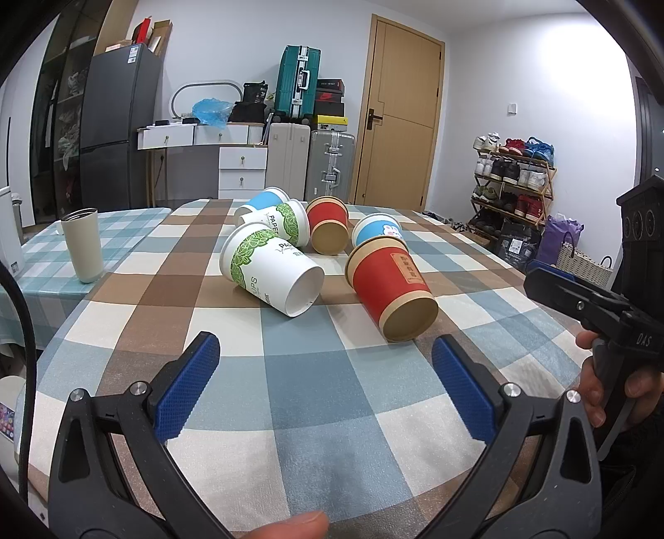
Q1. Give the pixel coordinates of a red cup.
A1. <392, 290>

